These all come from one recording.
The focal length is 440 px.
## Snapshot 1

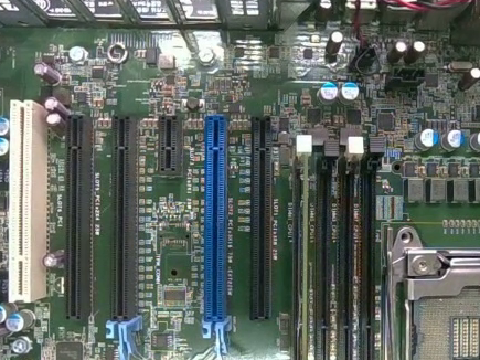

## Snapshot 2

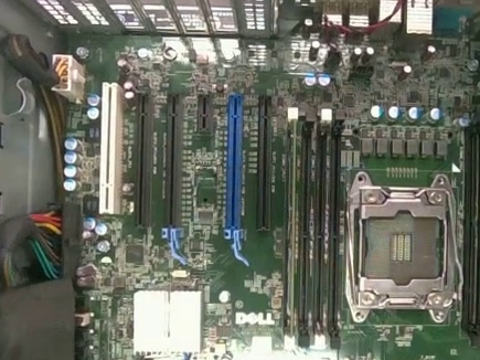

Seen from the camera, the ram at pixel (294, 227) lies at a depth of 0.30 meters.
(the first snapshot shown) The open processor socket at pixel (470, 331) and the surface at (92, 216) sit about 0.18 meters from each other.
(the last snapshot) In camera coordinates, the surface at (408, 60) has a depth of 0.31 meters.
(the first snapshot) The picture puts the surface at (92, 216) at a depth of 0.21 meters.
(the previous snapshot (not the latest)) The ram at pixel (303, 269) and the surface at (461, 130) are 0.10 meters apart.
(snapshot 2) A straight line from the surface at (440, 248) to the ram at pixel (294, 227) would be 0.10 meters long.
